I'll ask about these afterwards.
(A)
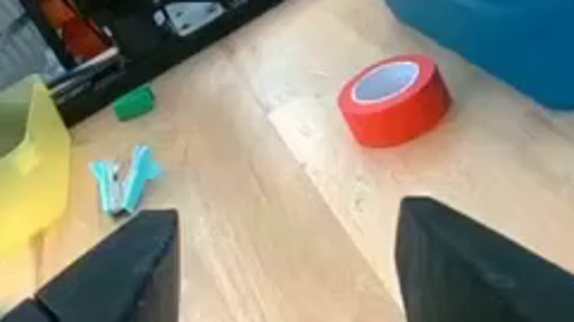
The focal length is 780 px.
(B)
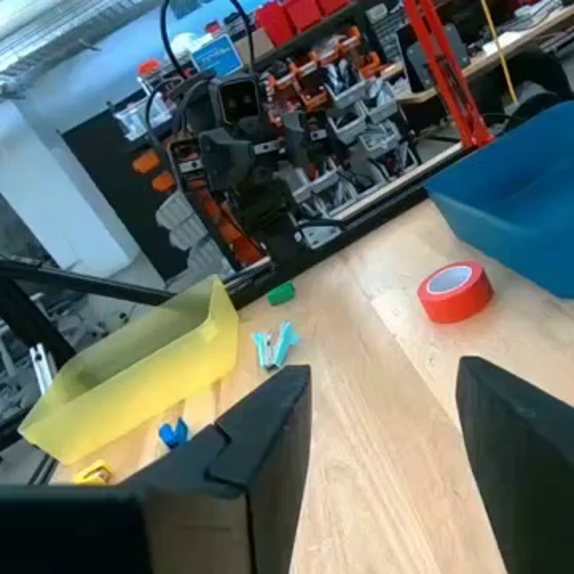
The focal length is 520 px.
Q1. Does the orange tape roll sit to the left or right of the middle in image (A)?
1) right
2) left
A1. 1)

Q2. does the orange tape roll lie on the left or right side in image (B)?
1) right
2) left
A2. 1)

